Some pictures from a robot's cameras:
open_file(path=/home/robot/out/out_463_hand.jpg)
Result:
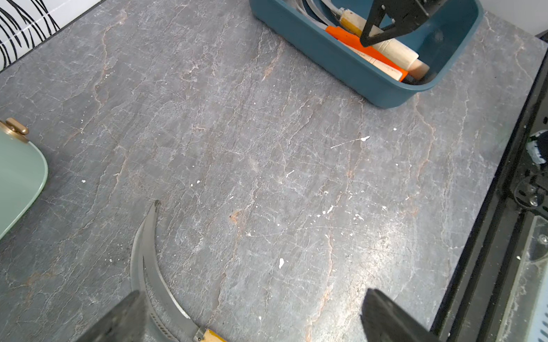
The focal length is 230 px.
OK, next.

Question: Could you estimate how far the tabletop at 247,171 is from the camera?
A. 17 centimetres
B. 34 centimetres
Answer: B.

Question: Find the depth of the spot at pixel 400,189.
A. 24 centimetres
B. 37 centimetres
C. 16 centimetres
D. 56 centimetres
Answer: B.

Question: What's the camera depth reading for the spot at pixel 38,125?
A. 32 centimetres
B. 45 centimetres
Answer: A.

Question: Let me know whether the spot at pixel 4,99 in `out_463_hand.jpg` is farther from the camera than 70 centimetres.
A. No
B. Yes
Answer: A.

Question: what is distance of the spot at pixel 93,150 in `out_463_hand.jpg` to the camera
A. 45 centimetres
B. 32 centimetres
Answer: B.

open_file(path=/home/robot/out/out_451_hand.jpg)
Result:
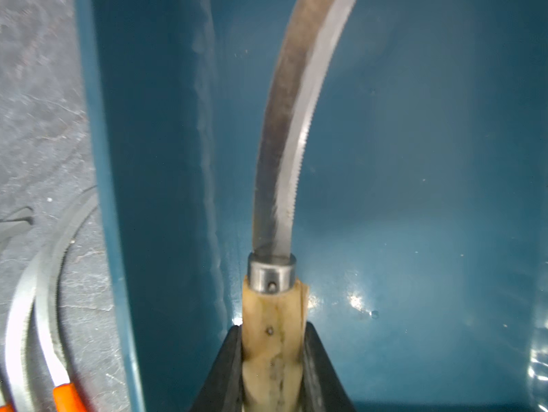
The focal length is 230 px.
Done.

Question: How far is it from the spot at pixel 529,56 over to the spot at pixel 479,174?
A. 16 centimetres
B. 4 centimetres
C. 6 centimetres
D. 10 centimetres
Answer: C.

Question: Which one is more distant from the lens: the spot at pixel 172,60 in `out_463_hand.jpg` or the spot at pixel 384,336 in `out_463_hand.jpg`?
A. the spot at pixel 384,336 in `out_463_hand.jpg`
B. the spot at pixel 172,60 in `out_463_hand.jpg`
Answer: B.

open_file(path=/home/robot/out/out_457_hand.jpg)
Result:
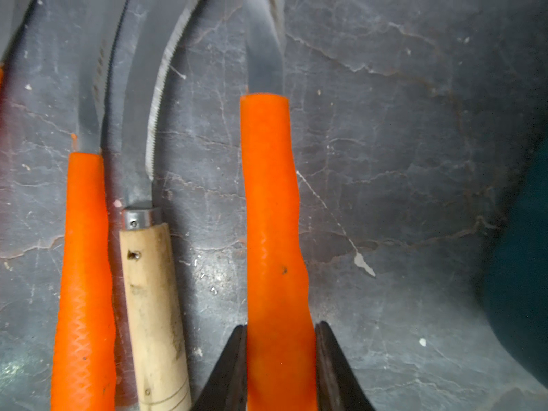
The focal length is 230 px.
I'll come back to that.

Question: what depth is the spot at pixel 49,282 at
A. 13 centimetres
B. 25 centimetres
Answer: A.

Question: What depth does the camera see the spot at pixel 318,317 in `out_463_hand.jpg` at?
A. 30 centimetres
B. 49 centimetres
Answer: A.

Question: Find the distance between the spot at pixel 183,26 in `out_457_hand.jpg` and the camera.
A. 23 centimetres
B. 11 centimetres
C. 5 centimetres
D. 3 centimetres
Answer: B.

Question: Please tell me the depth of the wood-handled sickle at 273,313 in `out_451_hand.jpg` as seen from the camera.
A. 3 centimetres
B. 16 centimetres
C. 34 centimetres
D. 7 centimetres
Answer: D.

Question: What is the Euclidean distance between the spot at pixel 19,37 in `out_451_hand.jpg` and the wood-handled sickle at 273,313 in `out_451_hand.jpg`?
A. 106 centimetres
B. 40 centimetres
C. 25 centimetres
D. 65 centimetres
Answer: C.

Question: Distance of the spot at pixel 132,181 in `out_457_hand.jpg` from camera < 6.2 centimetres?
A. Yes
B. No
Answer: B.

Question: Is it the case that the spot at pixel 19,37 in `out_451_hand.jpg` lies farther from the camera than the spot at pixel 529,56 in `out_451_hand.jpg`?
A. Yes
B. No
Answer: A.

